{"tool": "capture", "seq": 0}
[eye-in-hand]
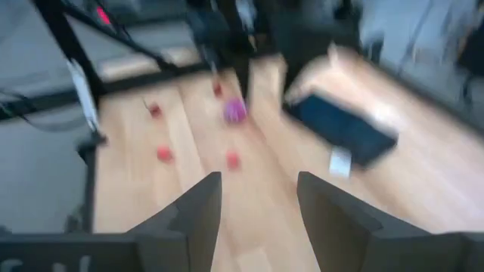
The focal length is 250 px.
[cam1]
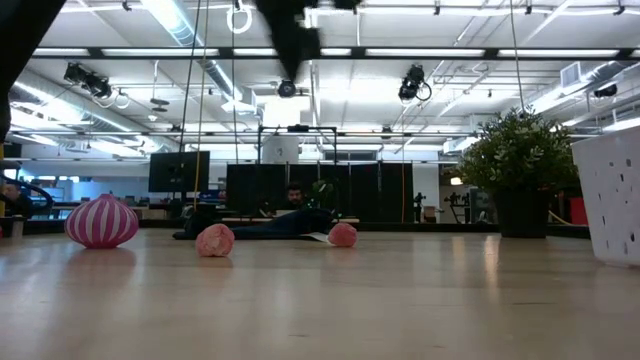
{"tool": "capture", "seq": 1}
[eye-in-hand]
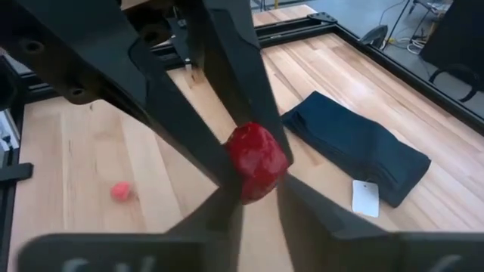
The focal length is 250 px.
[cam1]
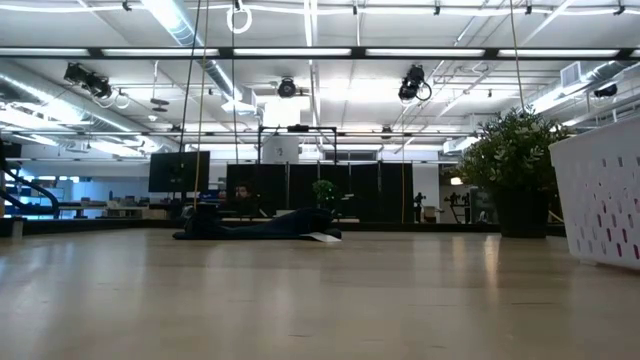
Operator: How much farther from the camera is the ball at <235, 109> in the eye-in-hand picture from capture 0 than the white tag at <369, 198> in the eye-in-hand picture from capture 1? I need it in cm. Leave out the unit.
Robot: 18.7
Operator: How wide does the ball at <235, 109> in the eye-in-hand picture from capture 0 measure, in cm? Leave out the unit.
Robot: 5.0
